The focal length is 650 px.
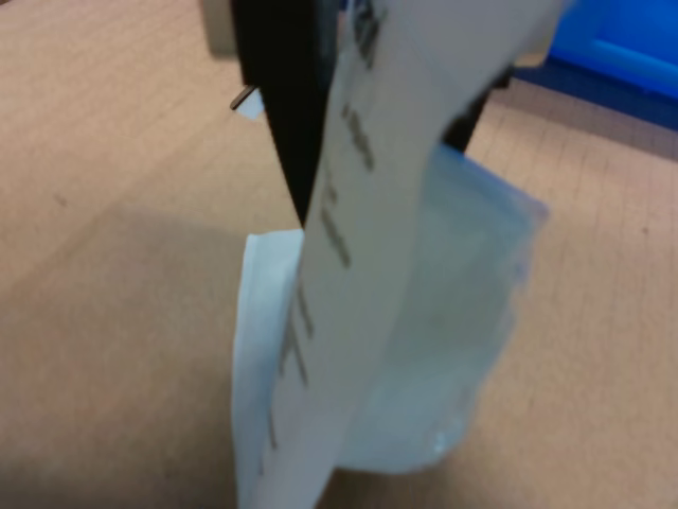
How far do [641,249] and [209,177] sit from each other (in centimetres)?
10.5

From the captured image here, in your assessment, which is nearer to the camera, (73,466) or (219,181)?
(73,466)

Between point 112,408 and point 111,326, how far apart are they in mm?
17

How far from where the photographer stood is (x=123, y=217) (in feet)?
0.45

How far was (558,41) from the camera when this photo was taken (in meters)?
0.20

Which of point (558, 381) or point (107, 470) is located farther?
point (558, 381)

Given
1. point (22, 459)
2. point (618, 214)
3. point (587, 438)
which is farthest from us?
point (618, 214)

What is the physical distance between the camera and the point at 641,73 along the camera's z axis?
200 millimetres

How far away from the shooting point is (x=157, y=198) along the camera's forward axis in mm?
142

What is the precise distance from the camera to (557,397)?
0.12 metres

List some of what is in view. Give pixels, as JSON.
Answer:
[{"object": "cotton packet", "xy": [360, 277]}]

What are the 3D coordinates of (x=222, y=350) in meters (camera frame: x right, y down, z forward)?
(-0.021, 0.017, 0.117)

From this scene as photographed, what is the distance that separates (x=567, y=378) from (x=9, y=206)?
11.5 cm

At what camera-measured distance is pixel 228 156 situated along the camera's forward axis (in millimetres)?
158

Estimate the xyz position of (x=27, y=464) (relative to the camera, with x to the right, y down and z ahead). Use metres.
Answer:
(-0.046, 0.031, 0.096)

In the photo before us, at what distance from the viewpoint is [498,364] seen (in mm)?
122

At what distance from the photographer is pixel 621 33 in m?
0.20
